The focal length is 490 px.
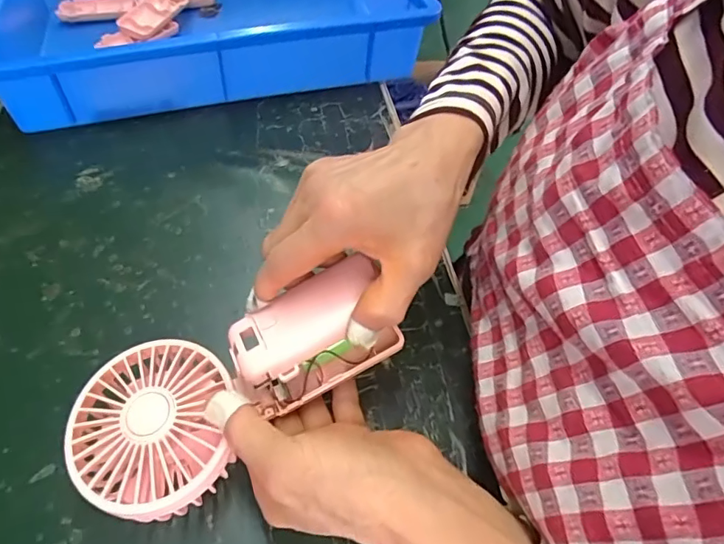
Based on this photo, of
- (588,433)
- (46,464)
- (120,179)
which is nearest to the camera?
(588,433)

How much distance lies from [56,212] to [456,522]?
37.0cm

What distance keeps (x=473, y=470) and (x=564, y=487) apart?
0.331 feet

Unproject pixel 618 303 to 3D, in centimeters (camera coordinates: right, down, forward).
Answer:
(9.2, 1.1, 19.3)

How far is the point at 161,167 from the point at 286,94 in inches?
6.06

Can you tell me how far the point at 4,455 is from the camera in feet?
0.877

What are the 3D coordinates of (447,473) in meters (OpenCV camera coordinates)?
(0.036, 0.088, 0.229)

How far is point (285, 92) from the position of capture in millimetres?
487

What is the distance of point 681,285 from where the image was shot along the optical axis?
17.8cm

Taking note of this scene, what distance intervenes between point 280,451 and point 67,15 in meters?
0.617

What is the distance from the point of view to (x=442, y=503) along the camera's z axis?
0.694ft

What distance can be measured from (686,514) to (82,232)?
1.307 feet

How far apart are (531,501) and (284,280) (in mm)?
145

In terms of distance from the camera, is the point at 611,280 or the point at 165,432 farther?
the point at 165,432

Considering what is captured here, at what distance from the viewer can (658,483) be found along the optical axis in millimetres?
173

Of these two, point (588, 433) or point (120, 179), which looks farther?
point (120, 179)

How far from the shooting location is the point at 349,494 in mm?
204

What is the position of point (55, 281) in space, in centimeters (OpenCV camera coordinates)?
(-22.8, 0.7, 33.7)

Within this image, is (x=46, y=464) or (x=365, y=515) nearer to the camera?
(x=365, y=515)

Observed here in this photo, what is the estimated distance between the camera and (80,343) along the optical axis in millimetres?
311

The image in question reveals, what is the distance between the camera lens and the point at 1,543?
0.244 meters

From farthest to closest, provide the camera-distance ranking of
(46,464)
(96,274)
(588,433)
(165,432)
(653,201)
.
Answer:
(96,274), (46,464), (165,432), (588,433), (653,201)

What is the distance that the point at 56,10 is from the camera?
1.791 feet
